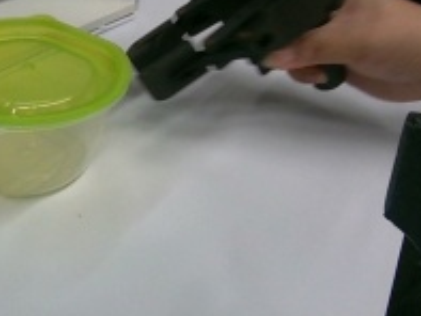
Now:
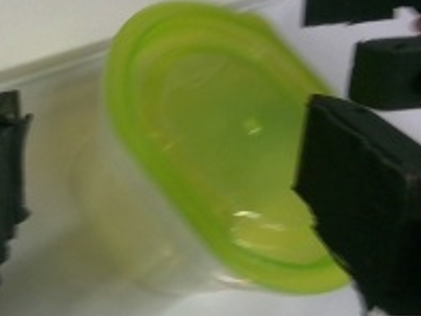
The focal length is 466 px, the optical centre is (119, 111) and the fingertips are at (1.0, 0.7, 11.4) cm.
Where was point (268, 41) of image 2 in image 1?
[48, 26]
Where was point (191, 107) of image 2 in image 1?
out of view
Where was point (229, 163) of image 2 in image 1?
[13, 85]
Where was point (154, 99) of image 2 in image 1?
out of view
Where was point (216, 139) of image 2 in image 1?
[3, 79]
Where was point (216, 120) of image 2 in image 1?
[4, 71]
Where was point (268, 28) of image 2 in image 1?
[48, 19]
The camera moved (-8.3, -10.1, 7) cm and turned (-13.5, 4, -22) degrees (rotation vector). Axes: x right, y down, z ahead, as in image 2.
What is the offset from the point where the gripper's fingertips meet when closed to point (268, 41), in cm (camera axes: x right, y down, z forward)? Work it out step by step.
Match in image 1: (48, 26)
Lens distortion: small
Corrected for the turn = (48, 26) rotated by (13.5, -4, 22) degrees = (71, -124)
Parallax in x = 71 - 268 = -197 px
Pixels from centre = 71 - 119 = -48 px
Depth = (focal length × move right - pixels from centre × move ahead) / parallax = (466 × (-8.3) - (-48) × 7) / (-197) = (-3867.8 - (-336)) / (-197) = -3531.8 / (-197) = 17.9 cm
Right of the camera = (x - centre x) × depth / focal length = (268 - 119) × 17.9 / 466 = 5.7 cm
Down from the camera = (y - centre y) × depth / focal length = (41 - 111) × 17.9 / 466 = -2.7 cm
From the fingertips = (right, down, depth) - fingertips = (5.7, -2.7, 17.9) - (1.0, 0.7, 11.4) = (4.7, -3.4, 6.5) cm
Between the fingers? no
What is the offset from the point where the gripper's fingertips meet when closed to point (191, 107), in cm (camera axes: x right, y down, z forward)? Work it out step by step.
Match in image 1: out of view, so can't triangulate
Depth by eye ≈ 14.6 cm
Right of the camera = (x - centre x) × depth / focal length = (191 - 119) × 14.6 / 466 = 2.3 cm
Down from the camera = (y - centre y) × depth / focal length = (107 - 111) × 14.6 / 466 = -0.1 cm
From the fingertips = (right, down, depth) - fingertips = (2.3, -0.1, 14.6) - (1.0, 0.7, 11.4) = (1.3, -0.8, 3.2) cm
Between the fingers? no
